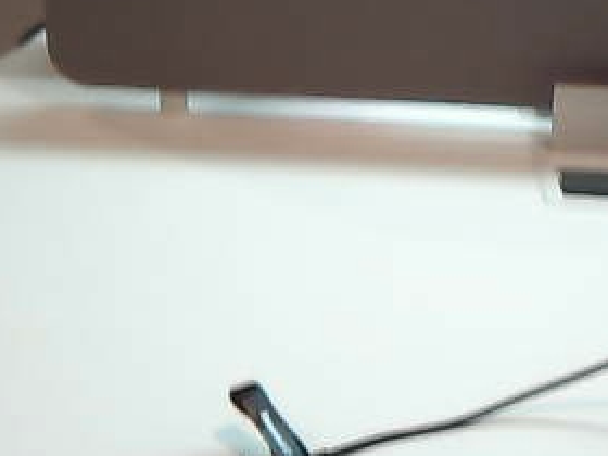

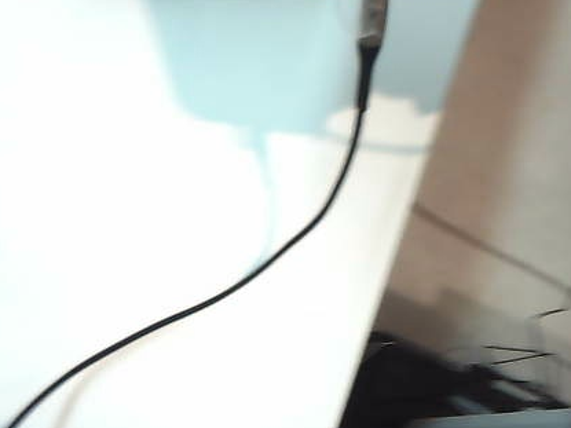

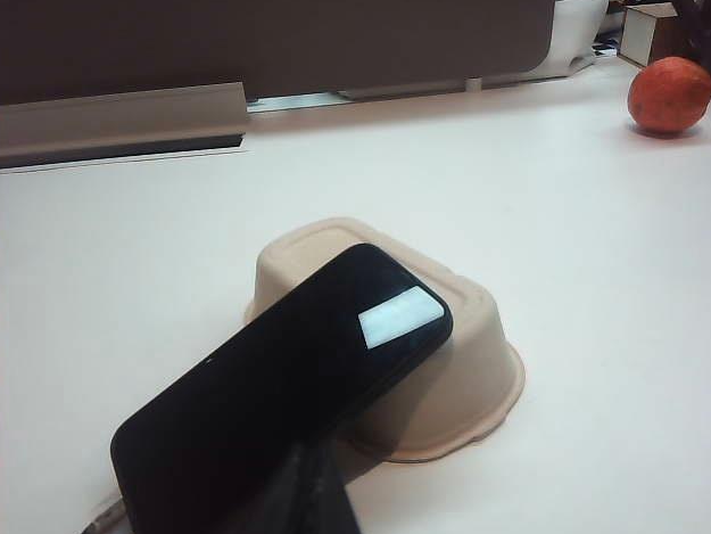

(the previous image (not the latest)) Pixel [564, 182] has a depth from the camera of 131.1 centimeters.
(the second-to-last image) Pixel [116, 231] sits 31.0 centimeters from the camera.
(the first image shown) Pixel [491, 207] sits 68.3 centimeters from the camera.
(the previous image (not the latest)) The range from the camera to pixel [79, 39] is 32.9 centimeters.
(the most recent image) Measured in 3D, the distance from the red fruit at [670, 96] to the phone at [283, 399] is 52.8 centimeters.
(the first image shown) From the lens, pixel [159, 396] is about 48.3 centimeters away.
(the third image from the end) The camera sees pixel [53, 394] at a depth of 48.7 centimeters.
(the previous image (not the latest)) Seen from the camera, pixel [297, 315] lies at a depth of 32.5 centimeters.
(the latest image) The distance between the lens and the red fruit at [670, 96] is 53.6 centimeters.
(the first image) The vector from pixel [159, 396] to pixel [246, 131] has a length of 37.1 centimeters.
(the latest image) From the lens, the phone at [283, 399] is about 22.9 centimeters away.
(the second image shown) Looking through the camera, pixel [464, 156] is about 125.7 centimeters away.
